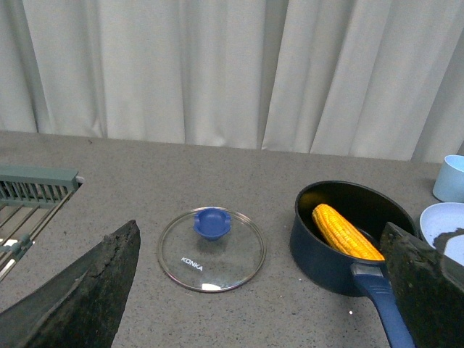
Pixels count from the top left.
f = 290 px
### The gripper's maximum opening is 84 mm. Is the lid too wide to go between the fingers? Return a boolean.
True

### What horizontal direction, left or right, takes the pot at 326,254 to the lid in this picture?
Left.

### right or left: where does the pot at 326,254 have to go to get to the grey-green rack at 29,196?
Left.

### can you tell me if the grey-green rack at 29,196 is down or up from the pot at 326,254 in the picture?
Up.

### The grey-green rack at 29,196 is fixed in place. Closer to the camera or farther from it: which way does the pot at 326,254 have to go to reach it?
Farther.

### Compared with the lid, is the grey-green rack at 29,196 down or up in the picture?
Up.

